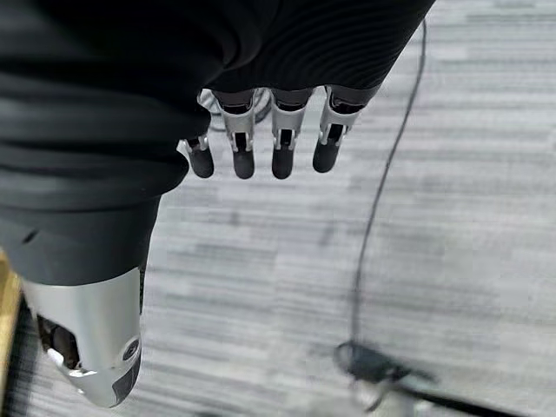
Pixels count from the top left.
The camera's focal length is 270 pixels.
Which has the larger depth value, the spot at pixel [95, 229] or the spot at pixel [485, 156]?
Of the spot at pixel [95, 229] and the spot at pixel [485, 156], the more distant from the viewpoint is the spot at pixel [485, 156].

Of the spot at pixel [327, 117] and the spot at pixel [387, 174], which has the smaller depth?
Between the spot at pixel [327, 117] and the spot at pixel [387, 174], the one more in the foreground is the spot at pixel [327, 117].

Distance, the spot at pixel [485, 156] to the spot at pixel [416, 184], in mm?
Going straight from the spot at pixel [485, 156] to the spot at pixel [416, 184] covers 162mm.

